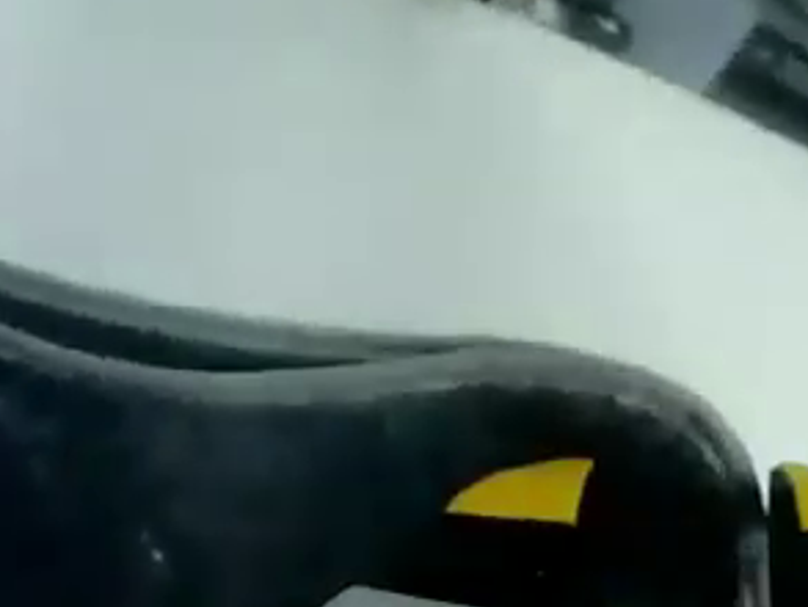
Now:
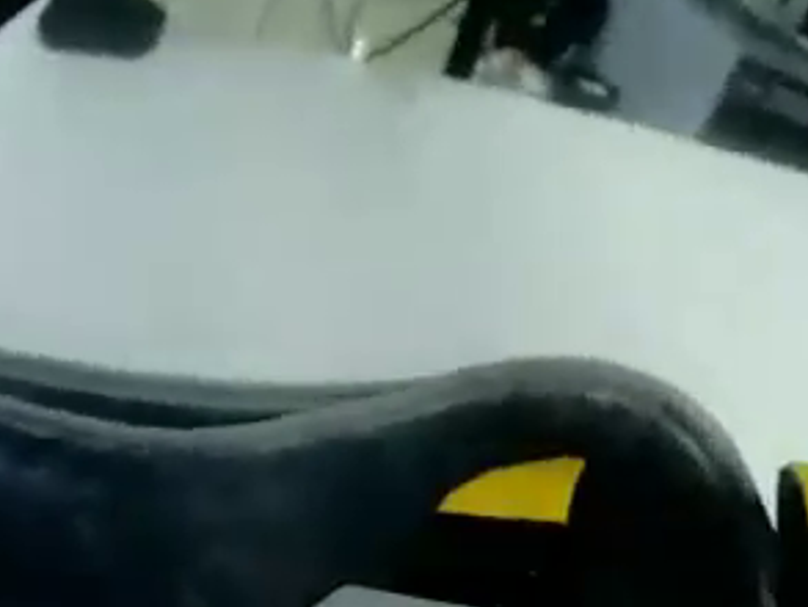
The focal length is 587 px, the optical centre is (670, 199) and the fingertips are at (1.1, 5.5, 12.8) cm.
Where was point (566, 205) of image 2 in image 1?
[561, 154]
